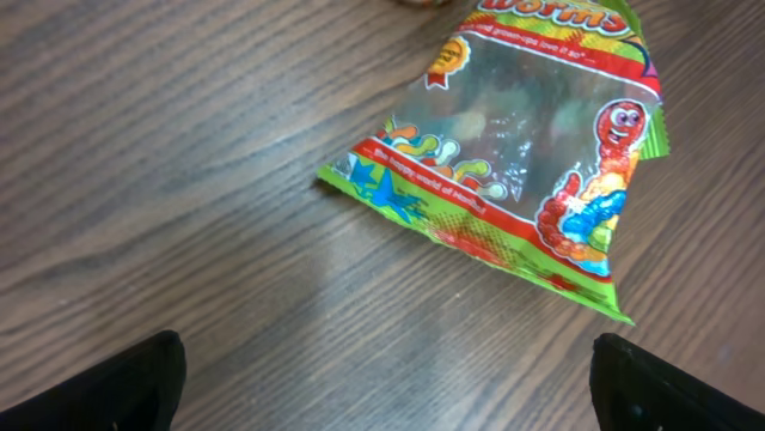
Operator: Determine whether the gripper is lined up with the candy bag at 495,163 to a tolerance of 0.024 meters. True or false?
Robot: False
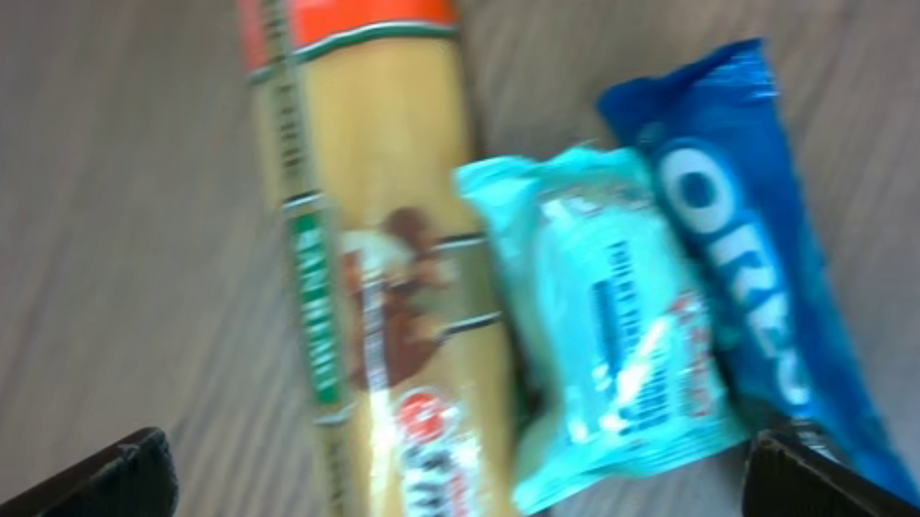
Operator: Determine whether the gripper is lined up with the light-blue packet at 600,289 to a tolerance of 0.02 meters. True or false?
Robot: False
